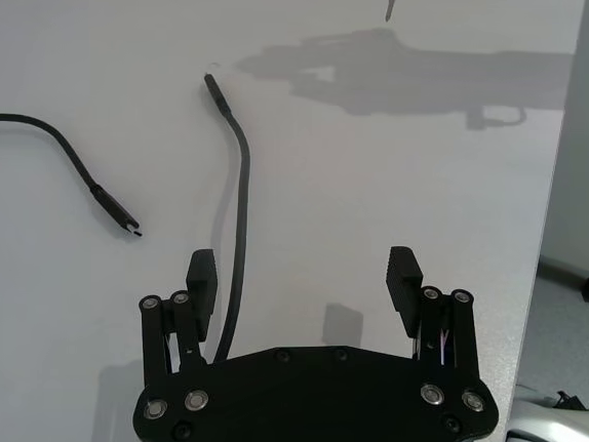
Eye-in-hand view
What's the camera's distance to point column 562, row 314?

around 99.0 centimetres

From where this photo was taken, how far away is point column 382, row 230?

around 21.3 centimetres

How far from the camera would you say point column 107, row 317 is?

around 19.4 centimetres

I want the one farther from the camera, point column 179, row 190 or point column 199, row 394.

point column 179, row 190

